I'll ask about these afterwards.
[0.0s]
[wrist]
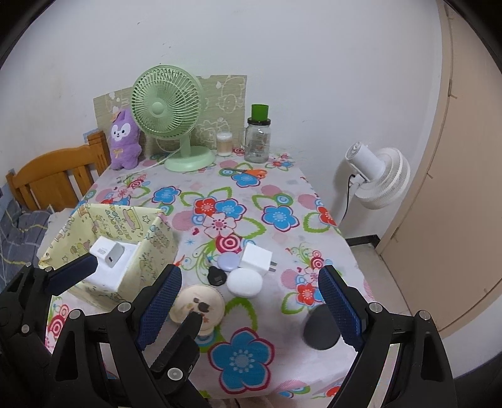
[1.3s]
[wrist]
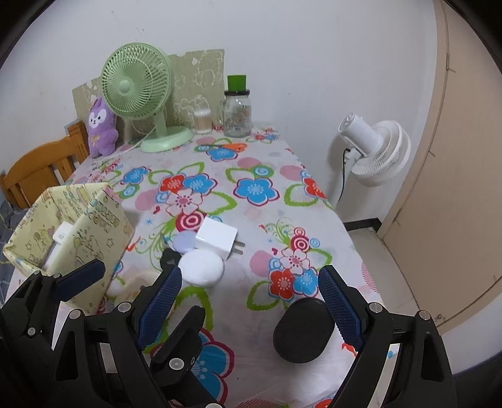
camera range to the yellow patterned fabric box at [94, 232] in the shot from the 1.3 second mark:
6.9in
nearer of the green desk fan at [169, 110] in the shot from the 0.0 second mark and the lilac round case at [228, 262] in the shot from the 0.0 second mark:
the lilac round case
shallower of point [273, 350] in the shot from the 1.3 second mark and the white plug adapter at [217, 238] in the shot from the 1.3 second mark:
point [273, 350] in the shot from the 1.3 second mark
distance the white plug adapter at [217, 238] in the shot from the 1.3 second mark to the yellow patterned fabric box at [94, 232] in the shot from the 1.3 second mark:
6.1in
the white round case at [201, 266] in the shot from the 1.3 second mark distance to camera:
8.3in
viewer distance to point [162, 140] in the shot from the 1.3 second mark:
19.3in
